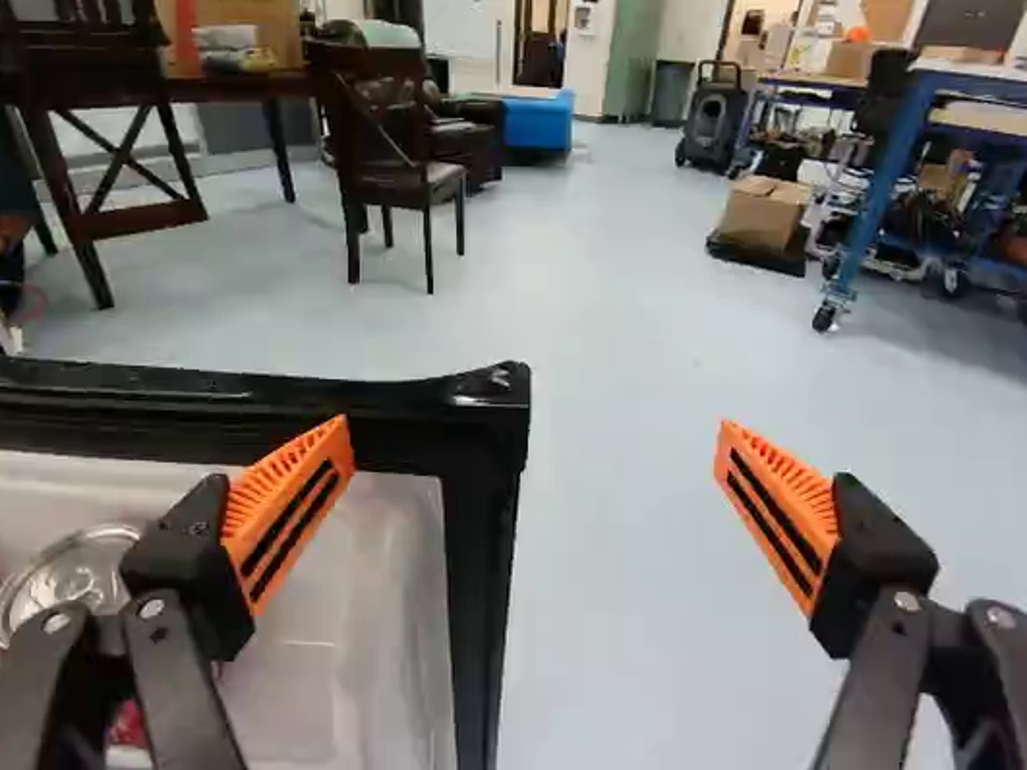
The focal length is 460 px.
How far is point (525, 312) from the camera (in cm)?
190.3
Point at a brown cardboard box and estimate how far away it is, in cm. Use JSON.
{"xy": [762, 213], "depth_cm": 258.6}
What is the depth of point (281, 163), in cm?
274.4
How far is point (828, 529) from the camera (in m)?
0.12
